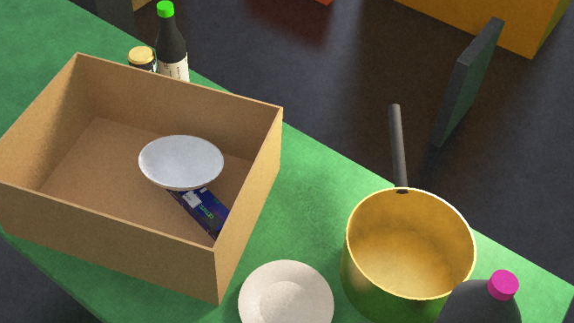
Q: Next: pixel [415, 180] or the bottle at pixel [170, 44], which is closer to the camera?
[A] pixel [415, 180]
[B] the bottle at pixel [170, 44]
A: B
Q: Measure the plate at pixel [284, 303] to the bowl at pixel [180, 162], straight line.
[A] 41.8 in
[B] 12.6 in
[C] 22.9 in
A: B
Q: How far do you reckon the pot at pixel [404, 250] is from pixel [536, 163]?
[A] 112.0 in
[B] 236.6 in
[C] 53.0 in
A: C
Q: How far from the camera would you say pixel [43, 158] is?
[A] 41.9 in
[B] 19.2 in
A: A
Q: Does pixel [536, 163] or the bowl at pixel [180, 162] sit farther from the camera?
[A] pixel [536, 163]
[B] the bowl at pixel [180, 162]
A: A
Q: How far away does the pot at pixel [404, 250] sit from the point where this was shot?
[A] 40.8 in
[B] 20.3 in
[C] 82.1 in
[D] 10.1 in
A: A
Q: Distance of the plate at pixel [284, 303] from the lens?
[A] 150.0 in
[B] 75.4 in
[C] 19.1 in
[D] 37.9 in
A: D
